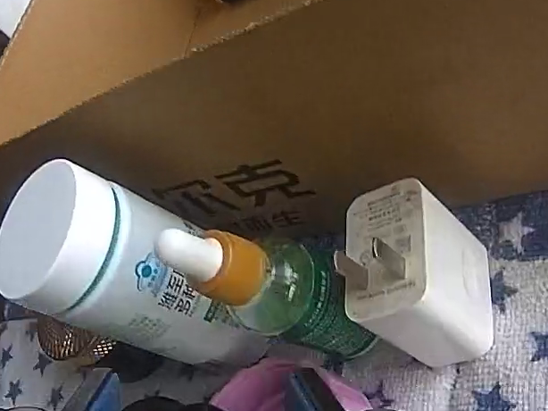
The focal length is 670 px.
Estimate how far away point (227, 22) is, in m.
0.403
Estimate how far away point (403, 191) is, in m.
0.186
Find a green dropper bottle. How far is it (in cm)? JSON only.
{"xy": [272, 286], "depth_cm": 19.2}
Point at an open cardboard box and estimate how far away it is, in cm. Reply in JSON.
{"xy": [433, 98], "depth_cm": 18.5}
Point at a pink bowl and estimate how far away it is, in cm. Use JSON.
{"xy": [254, 389], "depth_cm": 22.7}
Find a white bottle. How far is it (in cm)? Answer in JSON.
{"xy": [103, 268], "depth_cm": 19.7}
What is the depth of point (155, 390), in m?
0.289
